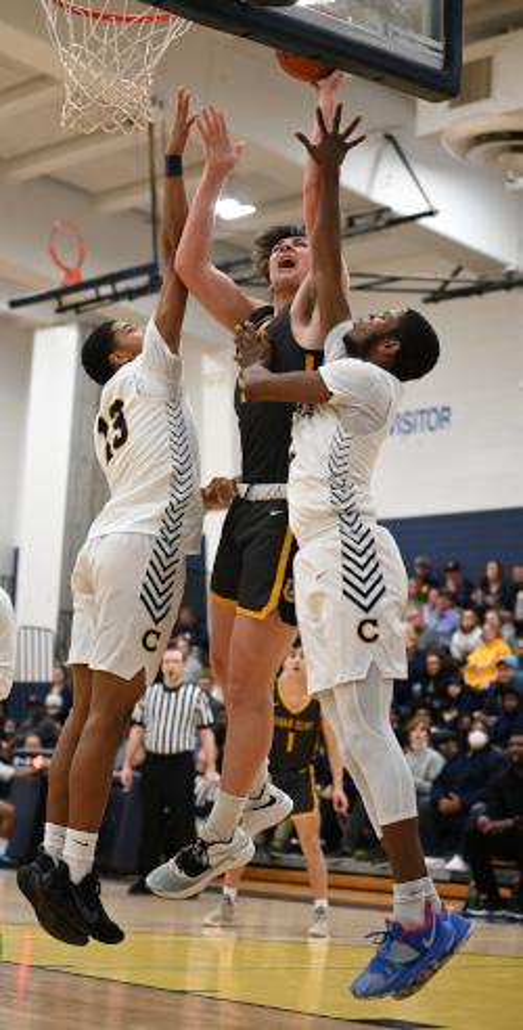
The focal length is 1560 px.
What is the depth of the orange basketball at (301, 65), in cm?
607.8
